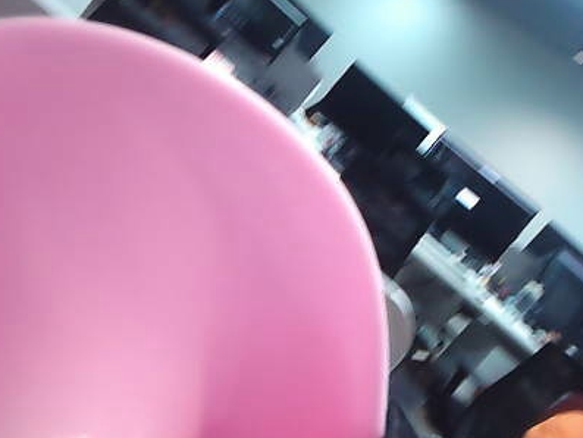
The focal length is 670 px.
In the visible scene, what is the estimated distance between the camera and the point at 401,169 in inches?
100.62

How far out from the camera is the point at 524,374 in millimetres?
2484

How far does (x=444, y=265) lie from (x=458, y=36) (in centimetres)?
219.1

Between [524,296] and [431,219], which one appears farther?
[524,296]

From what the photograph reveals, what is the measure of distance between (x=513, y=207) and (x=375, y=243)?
49.26 inches

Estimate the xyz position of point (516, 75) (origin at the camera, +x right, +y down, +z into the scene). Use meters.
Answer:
(1.620, -1.031, 4.664)

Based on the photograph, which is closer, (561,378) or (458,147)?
(561,378)

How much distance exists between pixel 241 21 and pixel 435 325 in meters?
1.914

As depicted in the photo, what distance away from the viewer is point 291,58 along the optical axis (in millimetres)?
3639

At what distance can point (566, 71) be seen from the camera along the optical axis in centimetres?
455.1

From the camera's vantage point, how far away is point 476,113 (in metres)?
4.740

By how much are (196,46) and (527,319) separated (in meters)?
2.176

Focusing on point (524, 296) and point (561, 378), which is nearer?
point (561, 378)

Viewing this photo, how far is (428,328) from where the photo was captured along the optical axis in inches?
139.95

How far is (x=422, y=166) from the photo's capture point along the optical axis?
256.2 cm

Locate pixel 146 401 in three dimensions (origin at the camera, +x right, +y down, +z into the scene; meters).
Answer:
(-0.024, 0.031, 0.119)

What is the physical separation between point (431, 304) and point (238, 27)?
5.878 ft

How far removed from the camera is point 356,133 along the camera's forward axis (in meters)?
3.250

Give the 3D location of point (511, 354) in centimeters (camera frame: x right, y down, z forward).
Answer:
(110.0, 67.8, 332.6)

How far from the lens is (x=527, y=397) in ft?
7.992

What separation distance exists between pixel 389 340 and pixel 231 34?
3.252 meters
